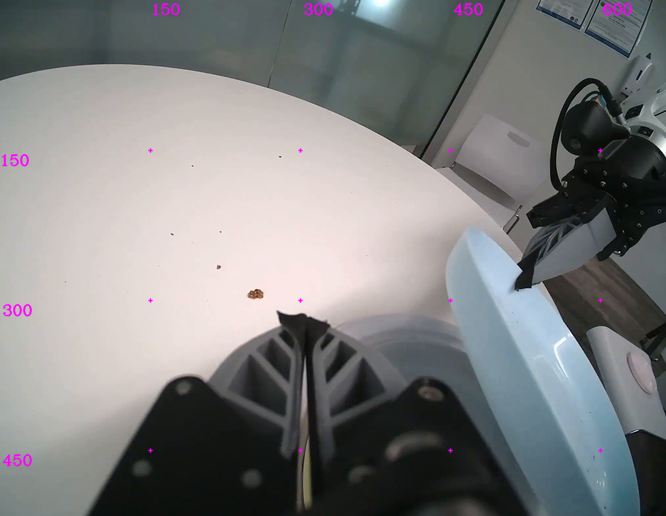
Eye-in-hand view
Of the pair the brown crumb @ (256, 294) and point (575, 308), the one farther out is point (575, 308).
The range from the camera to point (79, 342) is 174 mm.
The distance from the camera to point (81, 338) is 176 mm.
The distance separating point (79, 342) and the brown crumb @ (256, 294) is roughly 129 mm.
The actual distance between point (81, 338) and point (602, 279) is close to 3457 mm.
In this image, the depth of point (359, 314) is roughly 286 mm.
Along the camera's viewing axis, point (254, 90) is 658 mm out.
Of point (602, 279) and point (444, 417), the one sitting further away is point (602, 279).
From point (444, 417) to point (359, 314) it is 216 mm.
